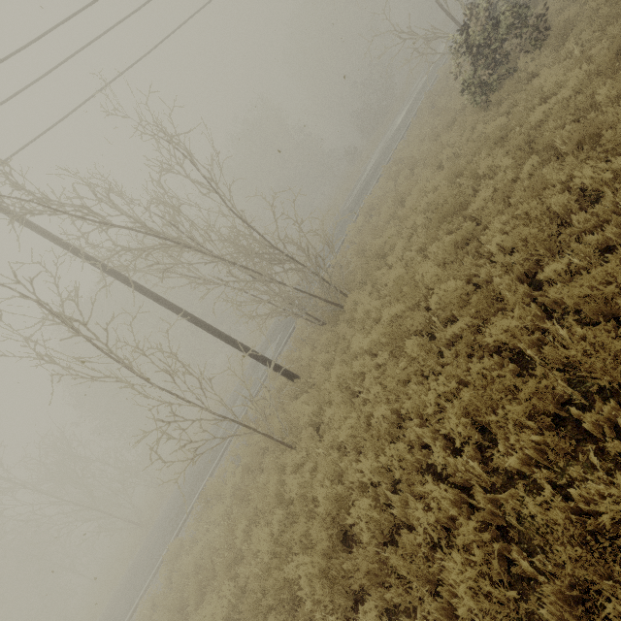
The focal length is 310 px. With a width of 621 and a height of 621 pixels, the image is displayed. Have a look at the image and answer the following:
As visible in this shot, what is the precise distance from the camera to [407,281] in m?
7.27

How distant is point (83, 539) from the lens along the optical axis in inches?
731

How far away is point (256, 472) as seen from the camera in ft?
33.5

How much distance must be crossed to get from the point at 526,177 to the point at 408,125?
1808cm

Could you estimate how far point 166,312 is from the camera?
34469 mm

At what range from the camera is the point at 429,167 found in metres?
11.7

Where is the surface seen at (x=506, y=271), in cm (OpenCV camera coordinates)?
(345, -69, 546)

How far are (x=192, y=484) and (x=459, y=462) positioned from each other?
53.6 ft

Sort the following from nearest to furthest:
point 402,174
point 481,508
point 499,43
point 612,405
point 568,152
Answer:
point 612,405
point 481,508
point 568,152
point 499,43
point 402,174

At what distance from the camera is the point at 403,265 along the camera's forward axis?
8906mm

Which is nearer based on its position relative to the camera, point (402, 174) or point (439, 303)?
point (439, 303)

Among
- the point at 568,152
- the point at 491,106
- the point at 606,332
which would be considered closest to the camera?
the point at 606,332

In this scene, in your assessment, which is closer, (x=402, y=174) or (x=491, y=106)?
(x=491, y=106)

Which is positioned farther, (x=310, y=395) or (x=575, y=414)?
(x=310, y=395)

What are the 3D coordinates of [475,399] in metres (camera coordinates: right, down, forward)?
(2.18, 1.17, 4.09)

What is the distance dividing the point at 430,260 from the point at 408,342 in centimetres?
264

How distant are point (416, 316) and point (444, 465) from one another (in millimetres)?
2954

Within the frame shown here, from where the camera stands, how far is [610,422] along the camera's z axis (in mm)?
3166

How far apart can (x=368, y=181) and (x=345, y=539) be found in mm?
21240

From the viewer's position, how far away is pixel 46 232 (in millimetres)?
8734

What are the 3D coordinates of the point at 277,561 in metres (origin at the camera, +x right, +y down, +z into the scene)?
(-0.60, 4.65, 5.76)

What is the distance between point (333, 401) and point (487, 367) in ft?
13.7
